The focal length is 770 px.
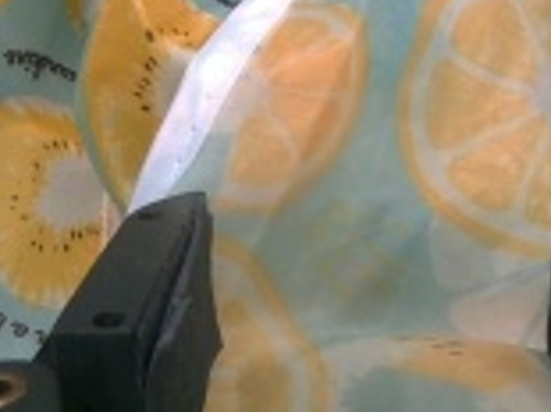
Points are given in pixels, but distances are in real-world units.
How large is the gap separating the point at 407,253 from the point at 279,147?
0.027m

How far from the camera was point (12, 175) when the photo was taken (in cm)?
14.8

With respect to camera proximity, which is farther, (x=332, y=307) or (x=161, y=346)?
(x=332, y=307)

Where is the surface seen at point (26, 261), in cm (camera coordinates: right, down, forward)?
(-4.5, 1.0, 14.1)

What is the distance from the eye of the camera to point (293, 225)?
0.099 meters

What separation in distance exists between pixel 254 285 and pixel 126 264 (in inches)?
0.82

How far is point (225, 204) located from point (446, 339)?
0.033 metres

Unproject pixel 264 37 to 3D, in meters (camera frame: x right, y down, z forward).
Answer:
(-0.001, -0.022, 0.103)

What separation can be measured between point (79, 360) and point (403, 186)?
0.067m

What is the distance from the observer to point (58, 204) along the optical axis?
0.151 metres

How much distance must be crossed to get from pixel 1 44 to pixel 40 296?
0.166ft

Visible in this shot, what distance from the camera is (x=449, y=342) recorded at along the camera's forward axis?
9.8 centimetres

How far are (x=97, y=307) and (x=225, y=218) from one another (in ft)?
0.086

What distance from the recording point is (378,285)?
107 mm

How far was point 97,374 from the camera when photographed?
0.070 meters

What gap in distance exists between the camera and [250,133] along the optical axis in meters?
0.098

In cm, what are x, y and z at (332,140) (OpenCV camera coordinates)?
(0.9, -1.0, 12.1)

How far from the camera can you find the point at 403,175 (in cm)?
12.3

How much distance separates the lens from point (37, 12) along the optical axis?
0.523 feet
